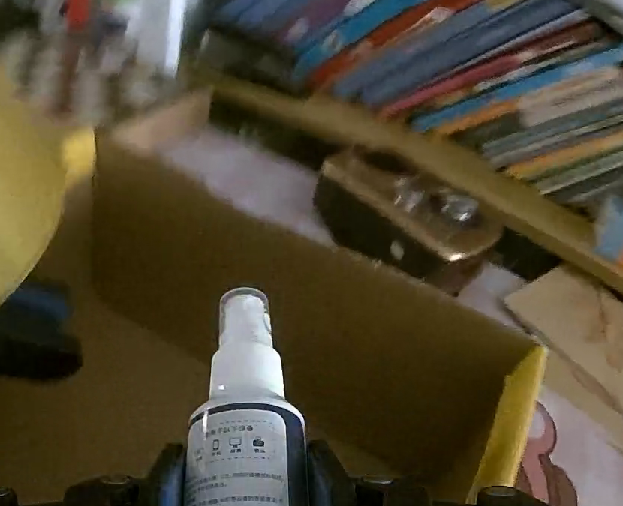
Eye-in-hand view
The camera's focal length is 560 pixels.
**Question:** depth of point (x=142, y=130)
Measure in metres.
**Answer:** 0.444

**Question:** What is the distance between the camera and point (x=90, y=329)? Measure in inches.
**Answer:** 12.2

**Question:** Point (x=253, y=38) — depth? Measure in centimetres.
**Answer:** 55.4

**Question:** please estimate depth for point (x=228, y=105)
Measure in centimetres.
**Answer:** 54.6

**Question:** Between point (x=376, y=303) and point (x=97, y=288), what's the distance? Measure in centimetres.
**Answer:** 17.8

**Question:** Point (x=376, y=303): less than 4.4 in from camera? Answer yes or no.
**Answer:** no

